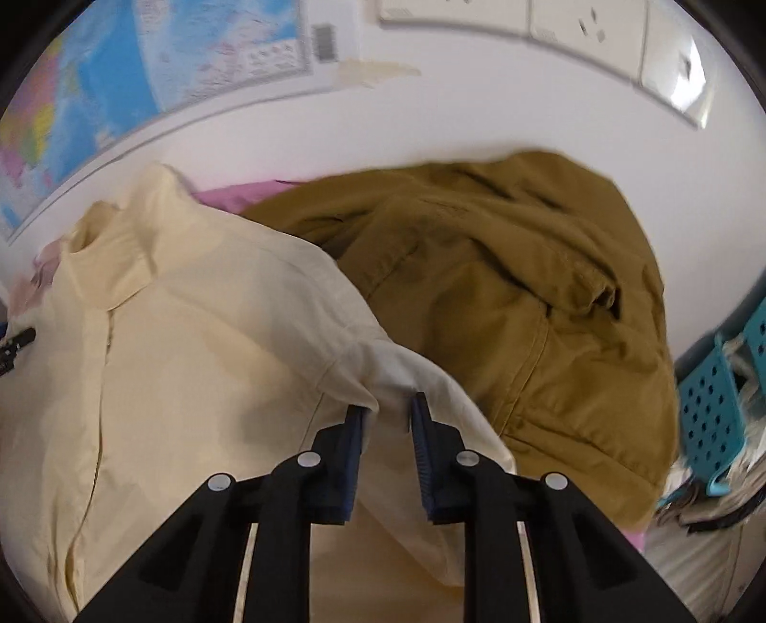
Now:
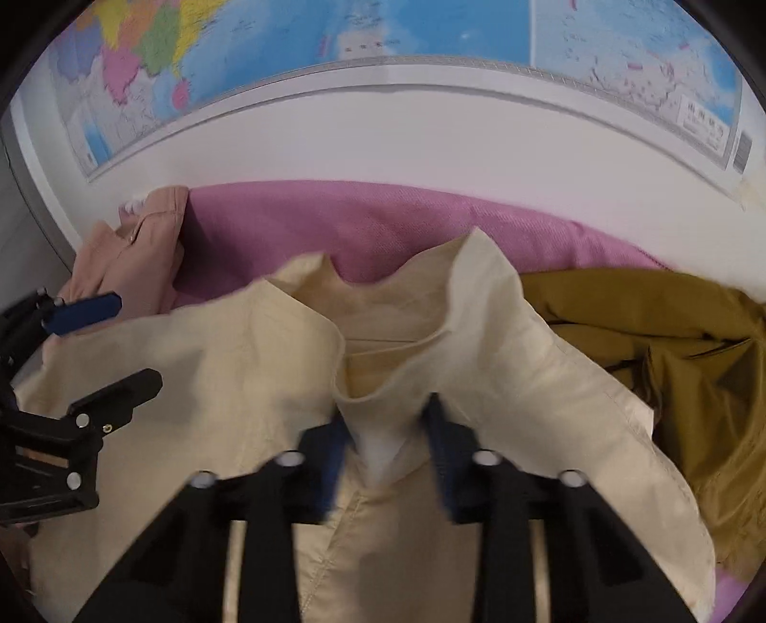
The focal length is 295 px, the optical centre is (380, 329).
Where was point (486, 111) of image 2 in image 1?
[158, 148]
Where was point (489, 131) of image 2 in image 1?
[164, 158]
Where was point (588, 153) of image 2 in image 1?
[211, 138]
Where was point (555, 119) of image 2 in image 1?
[185, 132]
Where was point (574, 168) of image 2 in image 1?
[211, 153]
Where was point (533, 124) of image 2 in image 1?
[178, 142]
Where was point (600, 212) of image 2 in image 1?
[242, 169]
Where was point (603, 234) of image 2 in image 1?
[248, 183]
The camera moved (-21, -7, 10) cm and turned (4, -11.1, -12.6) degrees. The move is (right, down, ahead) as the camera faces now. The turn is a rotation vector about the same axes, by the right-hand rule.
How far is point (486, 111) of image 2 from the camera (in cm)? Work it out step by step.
Same point in image 1: (158, 148)
Lens distortion: too large to triangulate
Depth by eye ≈ 14.2 cm
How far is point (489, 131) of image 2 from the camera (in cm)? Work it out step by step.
Same point in image 1: (164, 158)
Lens distortion: too large to triangulate
Depth by eye ≈ 15.3 cm
